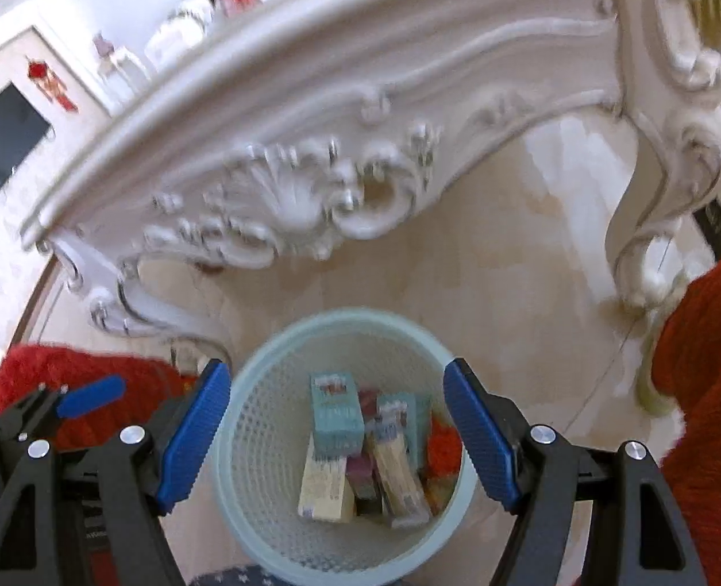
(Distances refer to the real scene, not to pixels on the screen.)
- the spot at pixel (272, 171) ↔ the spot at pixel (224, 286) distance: 63 cm
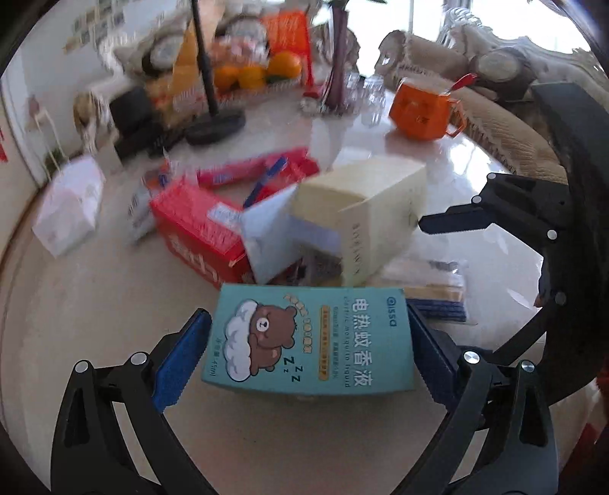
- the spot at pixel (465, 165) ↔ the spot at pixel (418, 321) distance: 28 cm
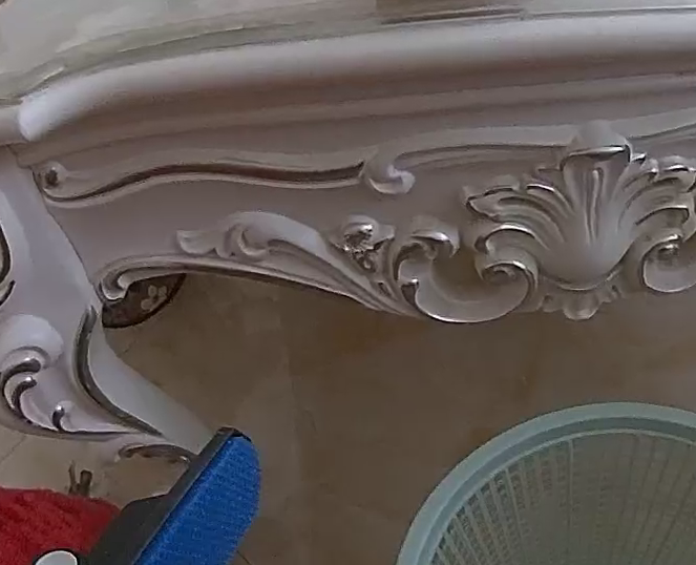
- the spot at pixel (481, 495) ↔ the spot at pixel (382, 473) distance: 26 cm
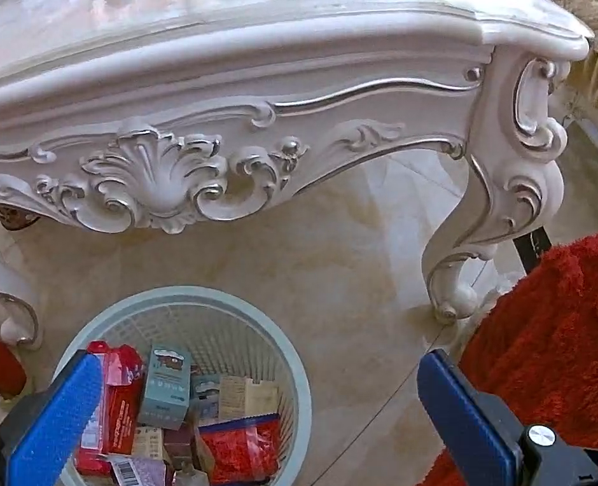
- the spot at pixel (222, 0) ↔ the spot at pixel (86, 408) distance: 25 cm
